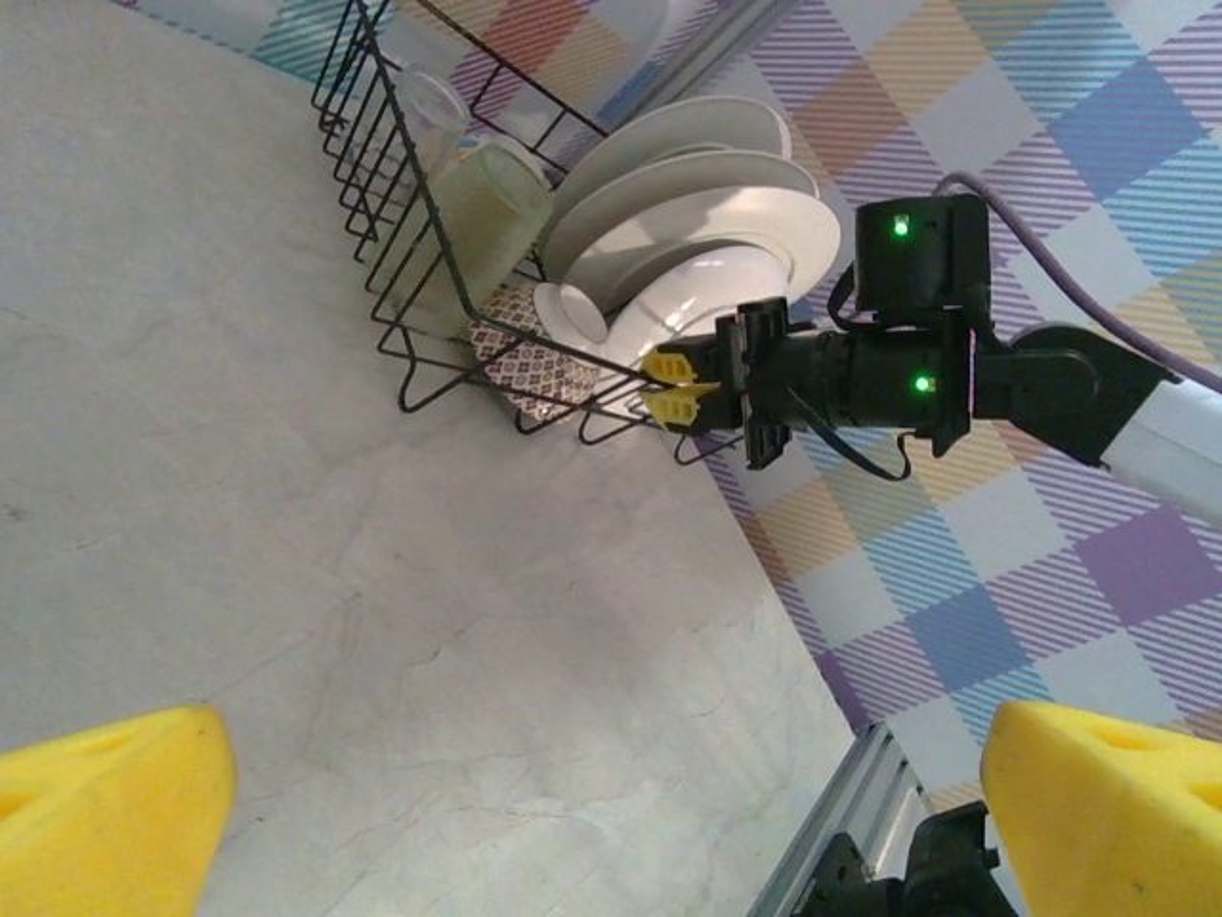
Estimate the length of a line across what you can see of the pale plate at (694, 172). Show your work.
Actual span: about 19.9 cm
Edges: (550, 237), (791, 162)
Apparent span = sqrt((791 - 550)^2 + (237 - 162)^2) = 252 px
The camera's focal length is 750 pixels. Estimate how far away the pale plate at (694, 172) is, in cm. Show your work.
Distance from the camera = focal length * actual span / apparent span = 750 * 19.9 / 252 = 59.2 cm
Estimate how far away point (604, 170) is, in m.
0.609
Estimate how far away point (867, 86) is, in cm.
77.1
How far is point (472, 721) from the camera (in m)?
0.405
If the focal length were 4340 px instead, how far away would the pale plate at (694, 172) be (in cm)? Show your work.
Distance from the camera = focal length * actual span / apparent span = 4340 * 19.9 / 252 = 342.7 cm
